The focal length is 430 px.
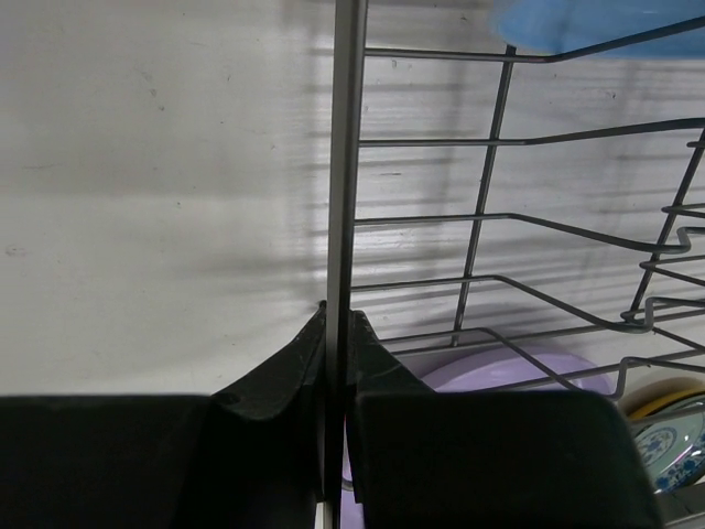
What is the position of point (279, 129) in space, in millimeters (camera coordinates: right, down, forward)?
(-29, -53, 161)

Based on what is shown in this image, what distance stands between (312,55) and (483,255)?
12.4 centimetres

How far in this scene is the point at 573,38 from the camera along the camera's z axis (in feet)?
0.54

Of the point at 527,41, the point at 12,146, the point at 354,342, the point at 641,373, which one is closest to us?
the point at 354,342

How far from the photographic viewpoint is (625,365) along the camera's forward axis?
0.29m

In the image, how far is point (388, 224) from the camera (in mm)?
189

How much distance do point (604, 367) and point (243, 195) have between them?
232mm

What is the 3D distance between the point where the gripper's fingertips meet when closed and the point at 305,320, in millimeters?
62

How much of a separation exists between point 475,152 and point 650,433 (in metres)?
0.28

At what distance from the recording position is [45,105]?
0.14 meters

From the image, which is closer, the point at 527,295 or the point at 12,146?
the point at 12,146

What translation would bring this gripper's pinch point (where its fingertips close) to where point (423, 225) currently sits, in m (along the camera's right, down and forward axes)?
(0.037, -0.037, 0.049)

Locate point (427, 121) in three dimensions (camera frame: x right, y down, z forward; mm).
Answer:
(29, -60, 174)

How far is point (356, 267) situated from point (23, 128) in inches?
5.21

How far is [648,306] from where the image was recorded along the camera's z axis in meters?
0.27

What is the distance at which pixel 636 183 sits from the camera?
0.22 m

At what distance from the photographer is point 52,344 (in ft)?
0.59

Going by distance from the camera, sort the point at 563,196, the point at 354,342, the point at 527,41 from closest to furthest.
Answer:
the point at 354,342
the point at 527,41
the point at 563,196

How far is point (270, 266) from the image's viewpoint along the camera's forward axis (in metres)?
0.19

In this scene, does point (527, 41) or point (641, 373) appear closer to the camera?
point (527, 41)

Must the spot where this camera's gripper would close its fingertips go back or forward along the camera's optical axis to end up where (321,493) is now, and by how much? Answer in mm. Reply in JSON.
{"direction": "back", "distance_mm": 52}

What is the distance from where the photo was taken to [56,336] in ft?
0.58

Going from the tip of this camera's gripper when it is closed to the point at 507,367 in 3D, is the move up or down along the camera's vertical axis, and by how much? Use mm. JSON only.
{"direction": "down", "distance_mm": 39}

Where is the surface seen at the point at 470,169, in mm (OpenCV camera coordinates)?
(51, -45, 191)

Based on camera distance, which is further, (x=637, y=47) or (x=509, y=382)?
(x=509, y=382)

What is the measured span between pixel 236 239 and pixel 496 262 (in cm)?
13.0

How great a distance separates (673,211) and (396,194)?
0.504 feet
